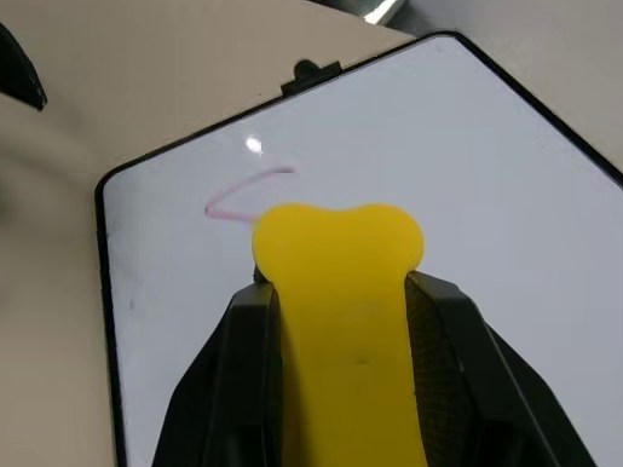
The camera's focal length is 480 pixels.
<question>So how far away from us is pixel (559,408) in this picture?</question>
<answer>around 6.5 cm</answer>
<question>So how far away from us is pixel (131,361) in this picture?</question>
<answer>around 17.9 cm</answer>
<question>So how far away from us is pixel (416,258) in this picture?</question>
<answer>around 10.4 cm</answer>
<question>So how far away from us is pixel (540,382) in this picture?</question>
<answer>around 6.8 cm</answer>
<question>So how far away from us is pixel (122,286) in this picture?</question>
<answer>around 20.1 cm</answer>
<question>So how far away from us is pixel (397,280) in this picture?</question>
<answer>around 10.0 cm</answer>
